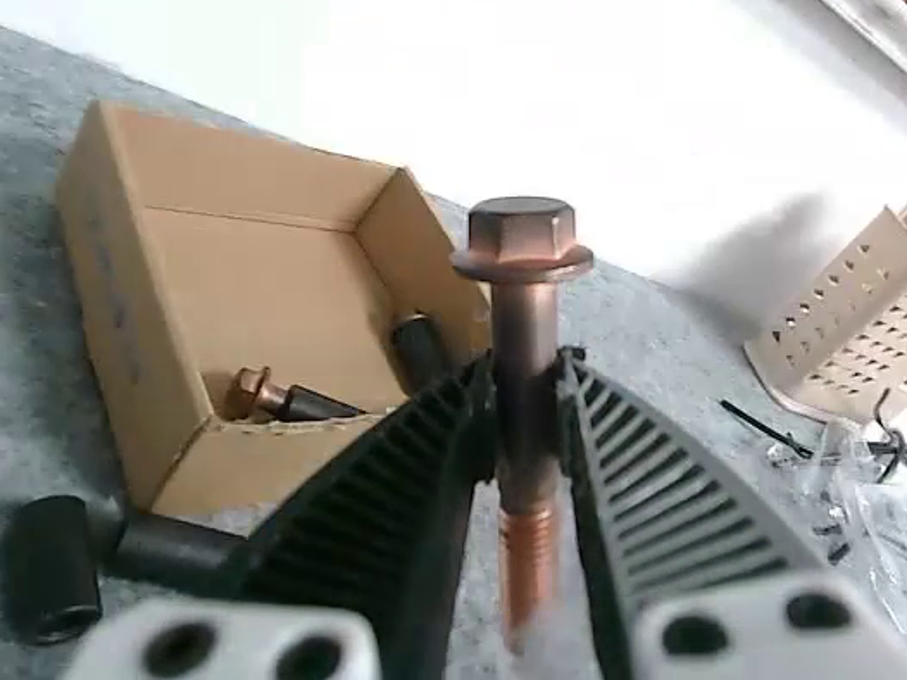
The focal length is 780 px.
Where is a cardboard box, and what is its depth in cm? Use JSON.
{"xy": [228, 249], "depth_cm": 34.7}
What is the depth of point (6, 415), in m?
0.234
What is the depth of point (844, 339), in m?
0.562
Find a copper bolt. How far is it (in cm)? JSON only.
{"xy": [523, 249], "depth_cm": 12.1}
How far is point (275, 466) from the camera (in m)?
0.250
